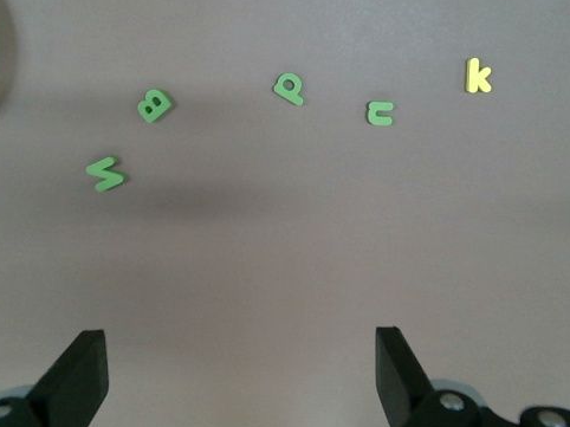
What's the left-right, up-down, front-back correction to get the jaws on the small green letter seen at column 291, row 95 (centimeters)? A rough figure will do. Say it as you would aloud.
Answer:
three centimetres to the right; ten centimetres up; thirty centimetres forward
